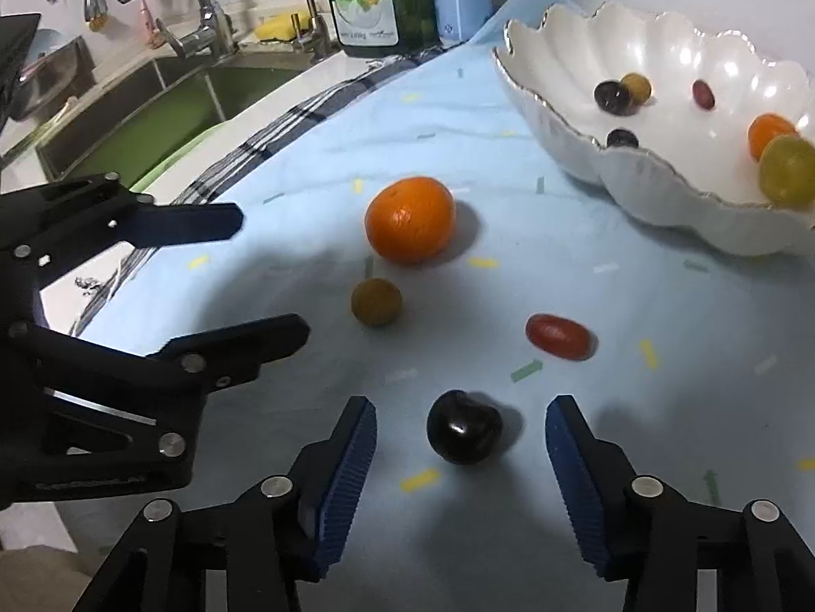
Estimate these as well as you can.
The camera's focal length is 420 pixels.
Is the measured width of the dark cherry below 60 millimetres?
yes
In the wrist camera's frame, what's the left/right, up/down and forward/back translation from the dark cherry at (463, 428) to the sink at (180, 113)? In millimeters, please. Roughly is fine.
487 to the left / 354 up / 429 forward
